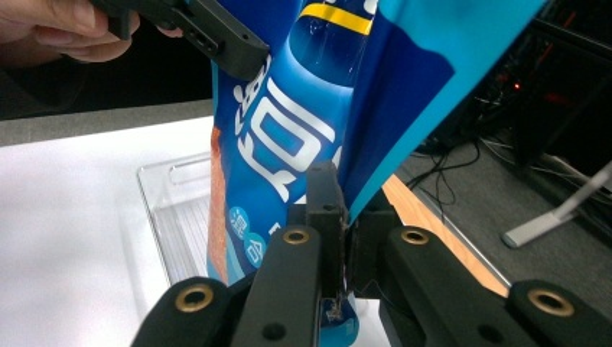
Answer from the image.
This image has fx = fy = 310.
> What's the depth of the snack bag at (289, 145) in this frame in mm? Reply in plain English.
The distance from the camera to the snack bag at (289, 145) is 127 mm.
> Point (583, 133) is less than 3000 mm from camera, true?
yep
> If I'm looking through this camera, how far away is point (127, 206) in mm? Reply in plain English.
Point (127, 206) is at a depth of 413 mm.
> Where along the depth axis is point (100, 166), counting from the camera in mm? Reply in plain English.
Measured from the camera, point (100, 166) is 451 mm away.
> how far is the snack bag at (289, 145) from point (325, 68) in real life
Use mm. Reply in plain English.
A straight line from point (325, 68) to the snack bag at (289, 145) would be 33 mm long.
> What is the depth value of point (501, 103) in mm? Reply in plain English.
The camera's distance to point (501, 103) comes out to 1678 mm.
